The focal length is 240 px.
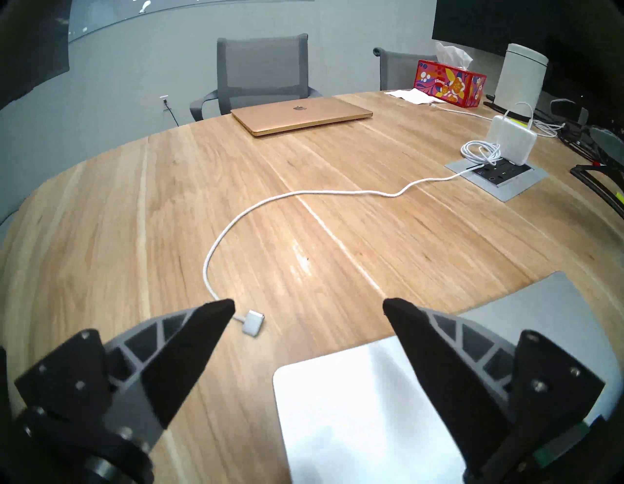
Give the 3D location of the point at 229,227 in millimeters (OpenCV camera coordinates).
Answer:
(-95, -15, 275)

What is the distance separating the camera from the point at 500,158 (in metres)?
0.435

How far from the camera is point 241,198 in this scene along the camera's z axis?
0.317 m

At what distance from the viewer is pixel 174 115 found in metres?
1.887

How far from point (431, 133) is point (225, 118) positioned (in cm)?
49.8

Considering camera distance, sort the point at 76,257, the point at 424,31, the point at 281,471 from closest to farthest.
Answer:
the point at 281,471 < the point at 76,257 < the point at 424,31

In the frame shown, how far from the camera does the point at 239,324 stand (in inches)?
7.59

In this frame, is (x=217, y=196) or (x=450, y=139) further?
(x=450, y=139)

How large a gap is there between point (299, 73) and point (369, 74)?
1849mm

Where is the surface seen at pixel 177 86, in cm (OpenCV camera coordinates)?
(-110.7, -128.5, 175.9)

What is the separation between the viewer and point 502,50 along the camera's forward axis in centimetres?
74.7

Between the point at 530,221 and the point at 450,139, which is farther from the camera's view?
the point at 450,139

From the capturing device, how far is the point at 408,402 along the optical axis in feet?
0.451

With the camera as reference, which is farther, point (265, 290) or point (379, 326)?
point (265, 290)

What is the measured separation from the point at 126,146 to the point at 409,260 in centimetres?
61.6

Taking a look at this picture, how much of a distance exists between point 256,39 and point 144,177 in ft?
3.525

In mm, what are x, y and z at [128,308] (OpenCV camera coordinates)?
(-169, 64, 198)

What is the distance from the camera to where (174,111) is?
1.871 meters

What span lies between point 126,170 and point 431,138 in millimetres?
612

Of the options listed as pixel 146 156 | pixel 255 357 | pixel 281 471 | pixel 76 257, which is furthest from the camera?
pixel 146 156

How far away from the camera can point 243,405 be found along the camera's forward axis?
0.150 metres

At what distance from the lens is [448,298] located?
210 mm

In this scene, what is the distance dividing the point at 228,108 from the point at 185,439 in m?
1.388
